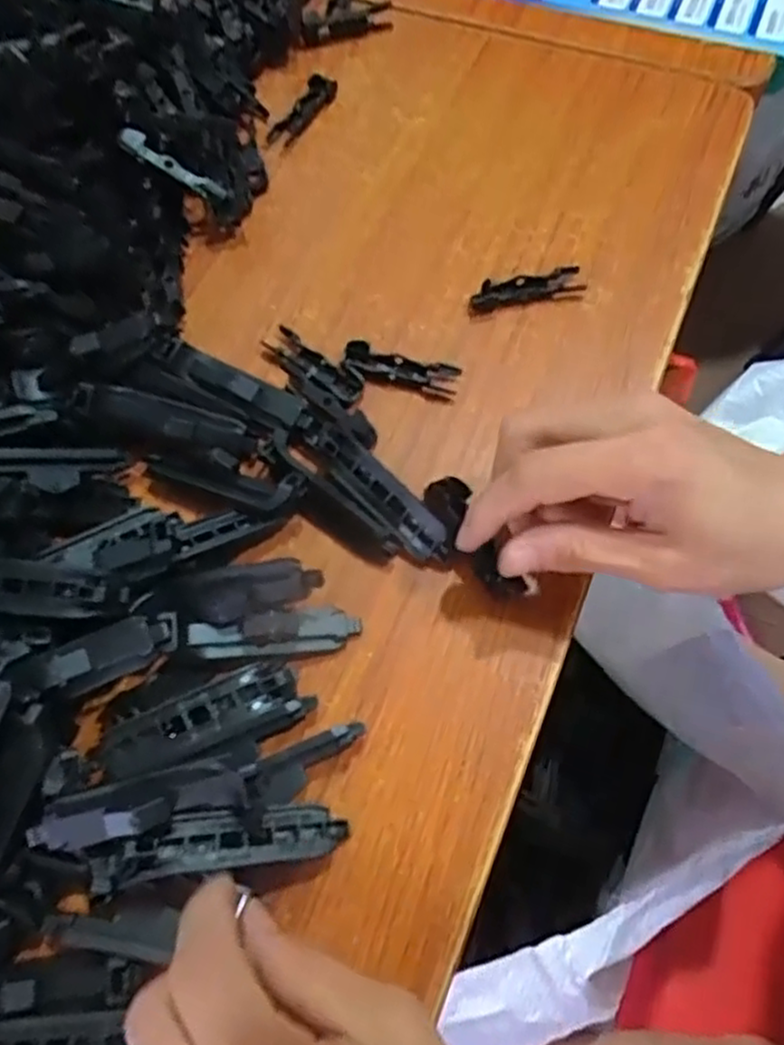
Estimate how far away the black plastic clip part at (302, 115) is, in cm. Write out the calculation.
Edge pixels: (323, 75), (270, 145)
True size ≈ 4.9 cm
Apparent size = √((323 − 270)² + (145 − 75)²) = 88 px
Focal length ≈ 720 px
Depth = focal length × true size / apparent size = 720 × 4.9 / 88 = 40.1 cm
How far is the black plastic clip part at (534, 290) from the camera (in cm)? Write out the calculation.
Edge pixels: (467, 308), (586, 284)
True size ≈ 5.8 cm
Apparent size = √((586 − 467)² + (308 − 284)²) = 121 px
Depth = focal length × true size / apparent size = 720 × 5.8 / 121 = 34.5 cm
